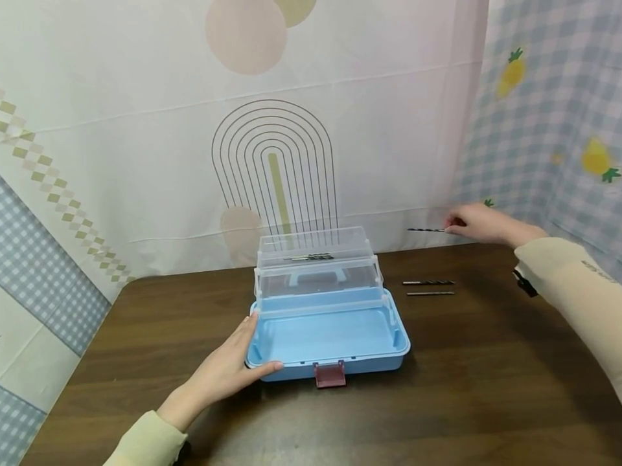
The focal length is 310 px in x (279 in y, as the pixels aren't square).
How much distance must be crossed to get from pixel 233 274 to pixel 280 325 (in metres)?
0.216

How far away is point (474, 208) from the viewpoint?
0.516m

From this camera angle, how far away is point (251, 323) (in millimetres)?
536

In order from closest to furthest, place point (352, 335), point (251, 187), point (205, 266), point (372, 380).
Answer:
1. point (372, 380)
2. point (352, 335)
3. point (251, 187)
4. point (205, 266)

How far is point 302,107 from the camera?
570mm

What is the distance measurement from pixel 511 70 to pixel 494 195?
0.278 meters

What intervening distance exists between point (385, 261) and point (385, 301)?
212 millimetres

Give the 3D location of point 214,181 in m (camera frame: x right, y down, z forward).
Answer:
(-0.203, -0.120, 0.644)

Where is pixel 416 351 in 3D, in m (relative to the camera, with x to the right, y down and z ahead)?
(0.193, 0.240, 0.571)

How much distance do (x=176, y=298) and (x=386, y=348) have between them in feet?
1.586

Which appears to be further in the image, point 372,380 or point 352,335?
point 352,335

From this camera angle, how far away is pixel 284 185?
2.197 feet

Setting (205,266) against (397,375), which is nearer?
(397,375)

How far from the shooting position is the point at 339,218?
28.80 inches

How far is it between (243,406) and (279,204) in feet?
1.428

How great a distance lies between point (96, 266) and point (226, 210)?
347mm

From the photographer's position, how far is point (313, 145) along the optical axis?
0.622 metres

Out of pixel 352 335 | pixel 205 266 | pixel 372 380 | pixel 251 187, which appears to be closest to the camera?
pixel 372 380

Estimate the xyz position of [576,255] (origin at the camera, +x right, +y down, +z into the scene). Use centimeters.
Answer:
(31.5, 2.9, 37.8)

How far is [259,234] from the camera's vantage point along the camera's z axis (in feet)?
2.407

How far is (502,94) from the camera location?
1.876 feet

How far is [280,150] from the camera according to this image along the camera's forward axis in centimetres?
62.2

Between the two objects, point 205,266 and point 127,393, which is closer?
point 127,393
